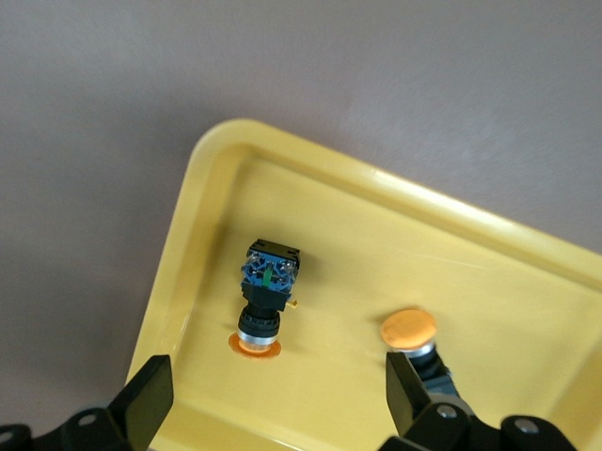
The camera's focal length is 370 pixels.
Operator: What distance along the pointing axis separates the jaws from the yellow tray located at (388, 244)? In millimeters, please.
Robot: 99 mm
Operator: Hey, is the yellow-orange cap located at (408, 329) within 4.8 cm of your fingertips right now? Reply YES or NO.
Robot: NO
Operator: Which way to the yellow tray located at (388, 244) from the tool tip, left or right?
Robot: right
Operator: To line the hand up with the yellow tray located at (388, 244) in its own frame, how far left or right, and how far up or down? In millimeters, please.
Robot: right by 72 mm, up by 36 mm
